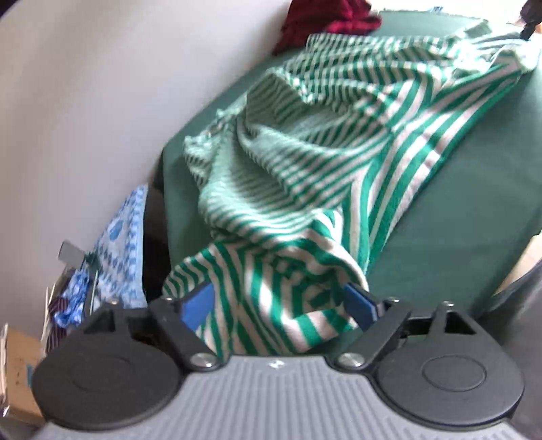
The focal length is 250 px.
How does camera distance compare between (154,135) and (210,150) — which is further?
(154,135)

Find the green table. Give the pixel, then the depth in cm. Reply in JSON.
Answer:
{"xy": [457, 220], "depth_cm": 16.5}

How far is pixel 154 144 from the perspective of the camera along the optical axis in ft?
2.140

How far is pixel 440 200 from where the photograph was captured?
17.9 cm

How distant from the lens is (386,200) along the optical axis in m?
0.195

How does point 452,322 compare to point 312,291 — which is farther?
point 312,291

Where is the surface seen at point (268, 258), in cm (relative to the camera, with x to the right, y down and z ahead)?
(-0.7, 2.6, 21.8)

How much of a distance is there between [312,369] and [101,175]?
32.10 inches

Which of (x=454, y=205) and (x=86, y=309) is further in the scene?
(x=86, y=309)

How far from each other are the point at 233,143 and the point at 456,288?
0.358m

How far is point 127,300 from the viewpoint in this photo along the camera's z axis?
0.386 meters

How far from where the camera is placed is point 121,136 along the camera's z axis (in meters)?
0.589

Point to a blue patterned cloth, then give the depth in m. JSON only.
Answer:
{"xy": [119, 244], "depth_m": 0.542}

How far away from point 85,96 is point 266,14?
56.0 cm

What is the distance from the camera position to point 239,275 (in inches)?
9.20

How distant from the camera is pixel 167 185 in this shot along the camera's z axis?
0.511 meters

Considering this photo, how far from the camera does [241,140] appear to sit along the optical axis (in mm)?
352

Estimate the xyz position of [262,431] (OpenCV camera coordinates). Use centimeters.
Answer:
(-0.3, 4.0, 3.7)

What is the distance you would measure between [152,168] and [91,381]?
765 millimetres

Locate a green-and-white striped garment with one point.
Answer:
(339, 152)
